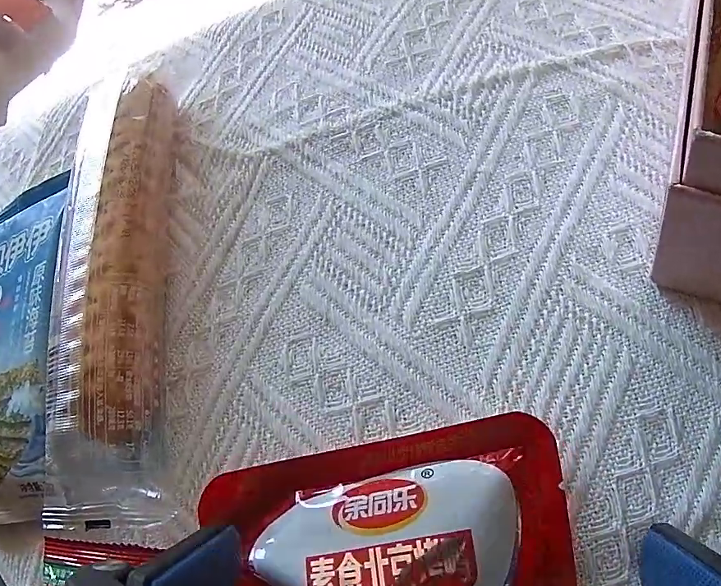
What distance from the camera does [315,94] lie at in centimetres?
22.5

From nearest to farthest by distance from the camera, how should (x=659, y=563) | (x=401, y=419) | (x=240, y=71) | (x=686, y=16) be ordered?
(x=659, y=563) → (x=401, y=419) → (x=686, y=16) → (x=240, y=71)

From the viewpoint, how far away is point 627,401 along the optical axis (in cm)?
14.6

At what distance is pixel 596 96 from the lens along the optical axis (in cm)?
18.6

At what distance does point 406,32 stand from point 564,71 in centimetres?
6.6

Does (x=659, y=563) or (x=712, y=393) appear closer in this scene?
(x=659, y=563)

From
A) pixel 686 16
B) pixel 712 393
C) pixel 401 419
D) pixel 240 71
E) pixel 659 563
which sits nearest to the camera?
pixel 659 563

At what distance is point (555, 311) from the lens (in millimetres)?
162

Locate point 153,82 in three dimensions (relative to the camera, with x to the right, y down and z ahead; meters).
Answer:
(-0.085, -0.087, 0.230)

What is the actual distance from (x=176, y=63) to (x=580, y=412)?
9.20 inches

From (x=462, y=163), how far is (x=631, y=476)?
0.108m

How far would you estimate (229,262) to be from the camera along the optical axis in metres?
0.208

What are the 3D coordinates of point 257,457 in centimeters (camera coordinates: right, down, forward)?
(-3.1, 4.8, 17.5)

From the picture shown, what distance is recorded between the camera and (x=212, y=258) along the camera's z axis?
0.688 ft

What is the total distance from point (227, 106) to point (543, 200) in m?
0.136

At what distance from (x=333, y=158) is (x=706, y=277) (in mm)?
127

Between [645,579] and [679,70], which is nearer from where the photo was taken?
[645,579]

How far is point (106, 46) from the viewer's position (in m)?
1.318

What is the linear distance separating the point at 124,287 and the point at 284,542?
0.106 meters

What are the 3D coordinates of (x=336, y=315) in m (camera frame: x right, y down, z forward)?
(-0.007, 0.007, 0.185)

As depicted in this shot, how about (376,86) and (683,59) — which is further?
(376,86)

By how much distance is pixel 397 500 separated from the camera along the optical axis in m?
0.120

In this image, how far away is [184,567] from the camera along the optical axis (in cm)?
9.4
